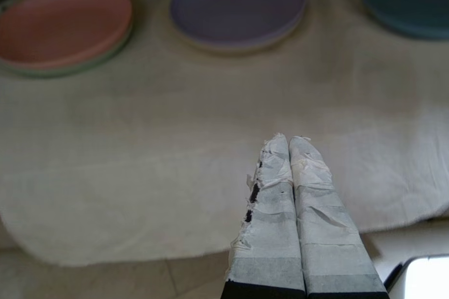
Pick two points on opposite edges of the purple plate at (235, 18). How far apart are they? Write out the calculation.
Real size ≈ 17.0 cm
Endpoints: (171, 18), (300, 18)
Size in the image = 300 - 171 = 129 px
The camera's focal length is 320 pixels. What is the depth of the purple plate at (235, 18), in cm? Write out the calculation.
Depth = focal length * real size / size in the image = 320 * 17.0 / 129 = 42.2 cm
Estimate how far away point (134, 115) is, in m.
0.390
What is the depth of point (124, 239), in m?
0.415
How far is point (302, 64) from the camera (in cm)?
40.6
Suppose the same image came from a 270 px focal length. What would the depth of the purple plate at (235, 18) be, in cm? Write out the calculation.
Depth = focal length * real size / size in the image = 270 * 17.0 / 129 = 35.6 cm
